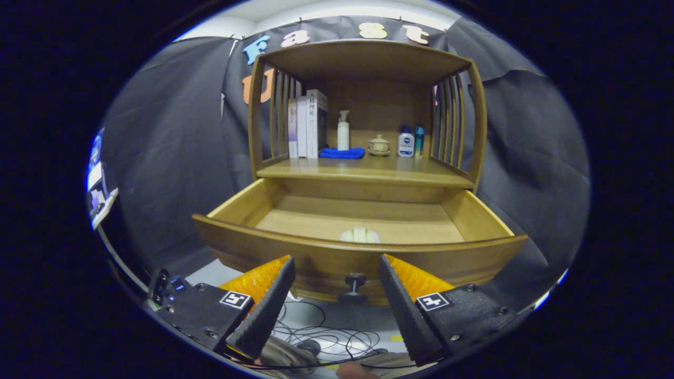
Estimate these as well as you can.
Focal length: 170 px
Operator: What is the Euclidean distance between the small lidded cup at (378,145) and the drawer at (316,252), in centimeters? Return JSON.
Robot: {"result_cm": 51.2}
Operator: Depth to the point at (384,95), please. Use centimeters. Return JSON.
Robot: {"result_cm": 54.8}
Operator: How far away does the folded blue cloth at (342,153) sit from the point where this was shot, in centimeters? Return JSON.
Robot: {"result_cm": 53.9}
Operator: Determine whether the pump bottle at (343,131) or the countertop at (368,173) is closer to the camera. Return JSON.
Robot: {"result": "countertop"}
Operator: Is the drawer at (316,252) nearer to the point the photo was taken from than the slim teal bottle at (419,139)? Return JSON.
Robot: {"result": true}
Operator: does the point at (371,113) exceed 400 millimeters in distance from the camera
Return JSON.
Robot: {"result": true}
